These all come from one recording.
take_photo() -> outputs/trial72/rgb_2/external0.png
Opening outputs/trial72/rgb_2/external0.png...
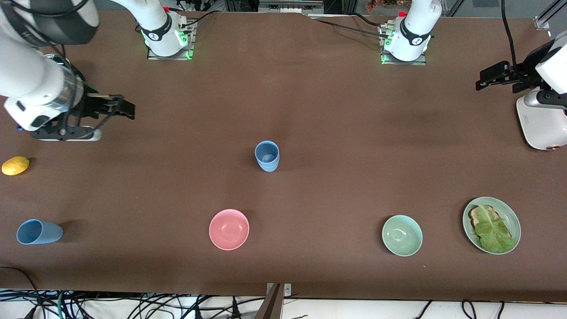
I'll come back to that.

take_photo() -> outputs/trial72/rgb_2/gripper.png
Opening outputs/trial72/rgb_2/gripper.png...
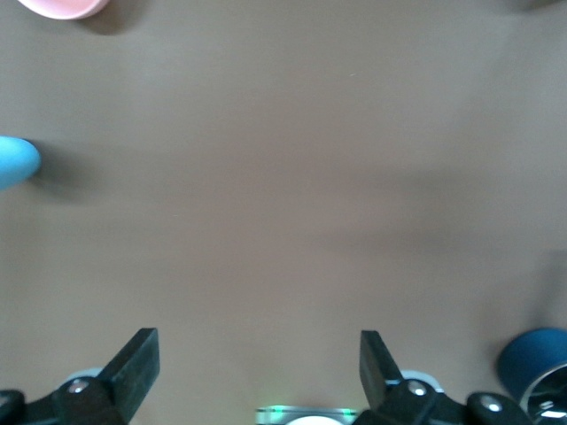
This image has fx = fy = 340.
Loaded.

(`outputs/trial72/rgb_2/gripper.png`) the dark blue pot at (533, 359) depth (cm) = 55.4
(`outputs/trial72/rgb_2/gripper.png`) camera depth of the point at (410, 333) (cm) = 60.6
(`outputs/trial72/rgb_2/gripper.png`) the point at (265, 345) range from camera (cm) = 61.7
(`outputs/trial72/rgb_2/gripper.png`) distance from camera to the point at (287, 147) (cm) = 50.4
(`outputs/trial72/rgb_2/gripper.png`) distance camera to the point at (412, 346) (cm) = 61.4
